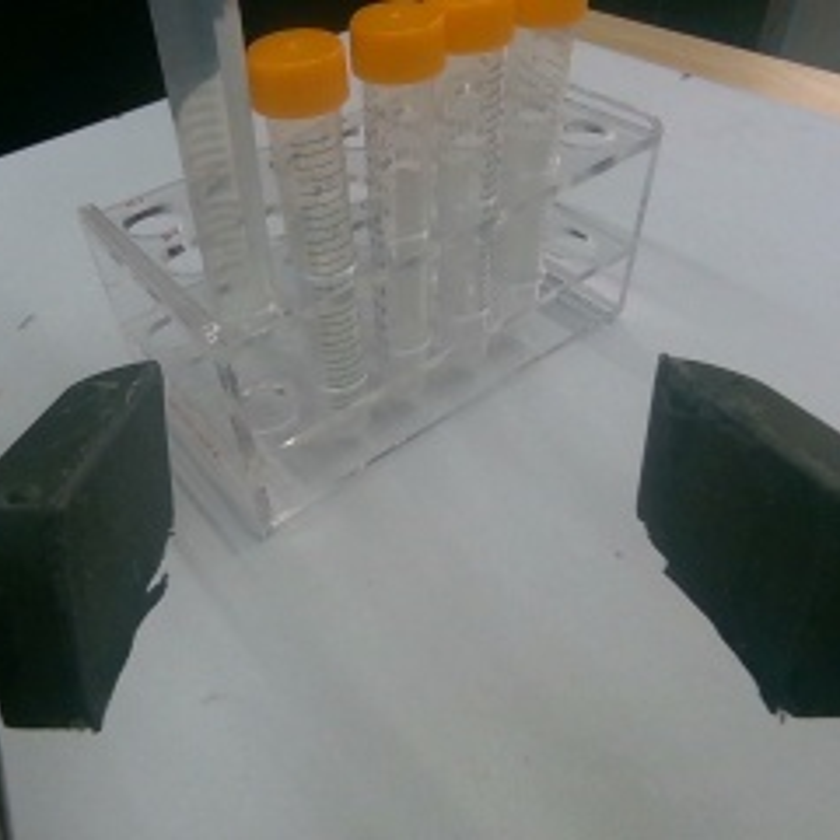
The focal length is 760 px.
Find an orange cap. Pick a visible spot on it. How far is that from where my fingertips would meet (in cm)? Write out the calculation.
Where the fingertips would meet: at (413, 464), depth ≈ 11.2 cm
Orange cap: at (295, 61), depth ≈ 15.0 cm
Ahead = object depth - fingertip depth = 15.0 - 11.2 = 3.8 cm
Right of the fingertips ≈ -2.0 cm
Down from the fingertips ≈ -7.7 cm
Straight-line distance = sqrt(ahead^2 + right^2 + down^2) = sqrt(3.8^2 + (-2.0)^2 + (-7.7)^2) = 8.8 cm
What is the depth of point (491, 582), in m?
0.202
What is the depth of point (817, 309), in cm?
27.0
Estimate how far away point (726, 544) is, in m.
0.081
